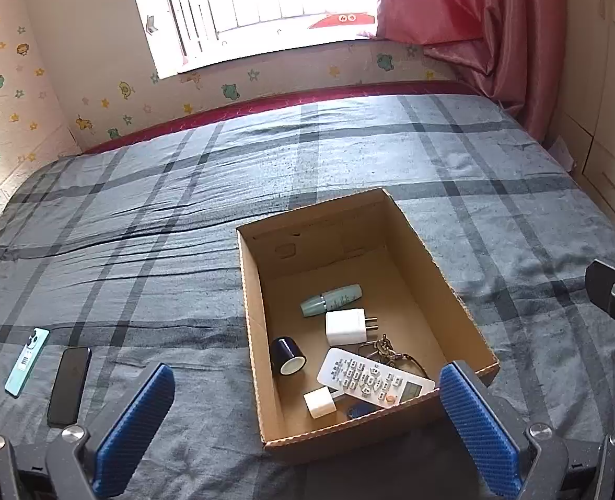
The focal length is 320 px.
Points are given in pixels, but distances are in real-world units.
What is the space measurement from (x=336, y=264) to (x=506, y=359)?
0.292m

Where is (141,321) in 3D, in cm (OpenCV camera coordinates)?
(-28.2, 11.9, 48.7)

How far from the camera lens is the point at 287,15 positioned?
1.545m

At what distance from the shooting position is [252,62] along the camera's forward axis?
1.231 meters

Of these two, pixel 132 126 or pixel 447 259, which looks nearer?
pixel 447 259

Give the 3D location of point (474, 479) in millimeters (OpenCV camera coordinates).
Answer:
(178, 238, 241)

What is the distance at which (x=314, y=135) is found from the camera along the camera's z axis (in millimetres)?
859

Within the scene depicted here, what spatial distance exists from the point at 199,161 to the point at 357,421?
2.729 feet

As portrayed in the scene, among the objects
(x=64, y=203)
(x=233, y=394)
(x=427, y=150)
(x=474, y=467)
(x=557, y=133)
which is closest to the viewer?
(x=474, y=467)

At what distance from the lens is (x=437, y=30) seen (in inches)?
39.93

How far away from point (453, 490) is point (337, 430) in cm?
16.5

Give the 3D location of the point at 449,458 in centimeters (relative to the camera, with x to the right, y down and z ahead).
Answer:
(15.4, 21.9, 26.7)

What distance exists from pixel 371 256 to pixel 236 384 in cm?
28.2

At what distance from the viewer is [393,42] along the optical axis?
1149 mm

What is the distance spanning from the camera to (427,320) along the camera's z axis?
40.5 centimetres

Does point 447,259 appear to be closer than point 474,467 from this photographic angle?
No

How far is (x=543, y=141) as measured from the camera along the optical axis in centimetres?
126.2

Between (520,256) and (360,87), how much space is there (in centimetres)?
109.3

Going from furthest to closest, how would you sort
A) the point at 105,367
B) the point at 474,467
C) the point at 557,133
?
the point at 557,133 > the point at 105,367 > the point at 474,467

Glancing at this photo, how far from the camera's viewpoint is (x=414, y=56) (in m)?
1.185

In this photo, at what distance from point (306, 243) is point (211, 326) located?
0.621 feet

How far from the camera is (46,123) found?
3.825ft

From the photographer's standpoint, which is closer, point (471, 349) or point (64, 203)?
point (471, 349)
